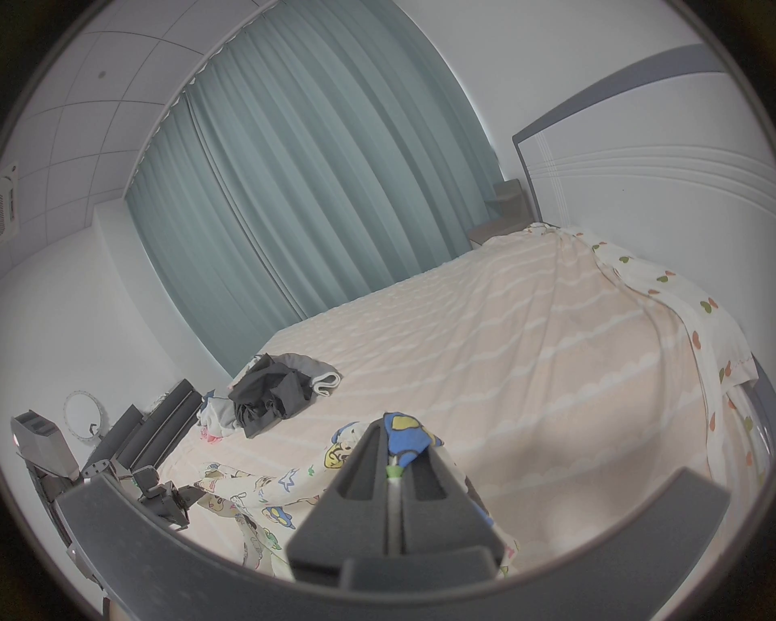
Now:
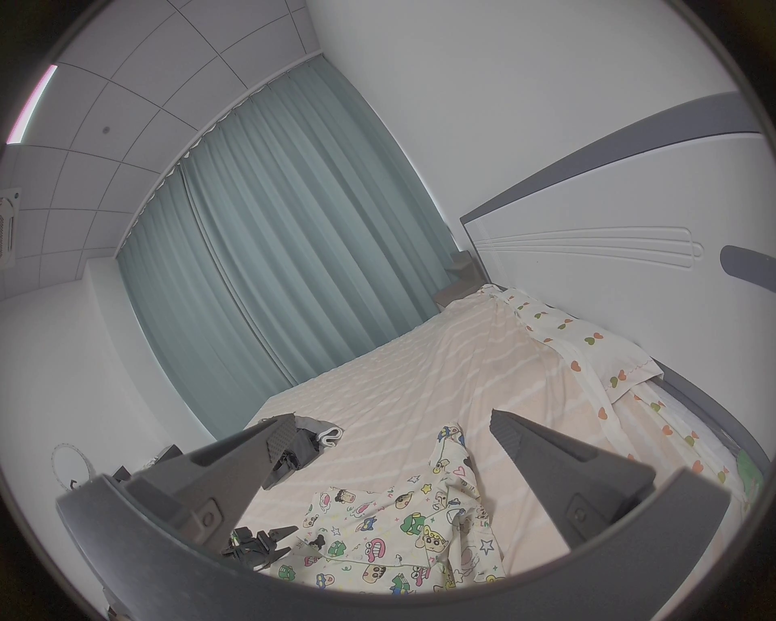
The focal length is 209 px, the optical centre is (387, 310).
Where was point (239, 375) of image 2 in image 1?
[248, 308]
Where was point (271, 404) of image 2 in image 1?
[277, 338]
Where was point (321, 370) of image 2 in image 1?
[332, 304]
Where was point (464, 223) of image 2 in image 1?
[518, 143]
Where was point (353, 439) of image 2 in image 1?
[351, 391]
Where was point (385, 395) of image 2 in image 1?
[399, 338]
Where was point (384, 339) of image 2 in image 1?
[405, 274]
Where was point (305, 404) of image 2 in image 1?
[308, 341]
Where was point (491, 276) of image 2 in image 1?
[543, 213]
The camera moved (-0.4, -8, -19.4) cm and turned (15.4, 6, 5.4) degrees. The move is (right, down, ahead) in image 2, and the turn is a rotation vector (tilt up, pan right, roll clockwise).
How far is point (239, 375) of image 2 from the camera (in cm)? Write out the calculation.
Match in image 1: (248, 308)
Lens distortion: too large to triangulate
Depth ≈ 169.8 cm
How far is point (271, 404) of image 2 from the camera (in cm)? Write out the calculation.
Match in image 1: (277, 338)
Lens distortion: too large to triangulate
Depth ≈ 143.7 cm
